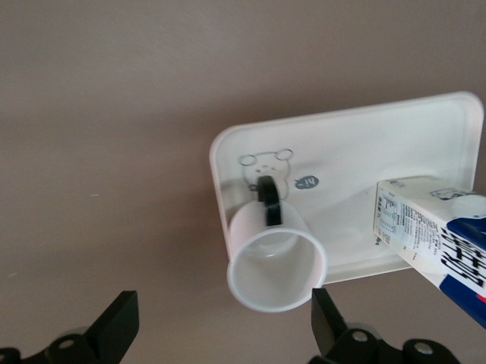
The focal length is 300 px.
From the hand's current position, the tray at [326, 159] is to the right.
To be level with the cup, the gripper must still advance 198 mm.
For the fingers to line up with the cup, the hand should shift 50 mm right.
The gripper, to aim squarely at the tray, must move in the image up.
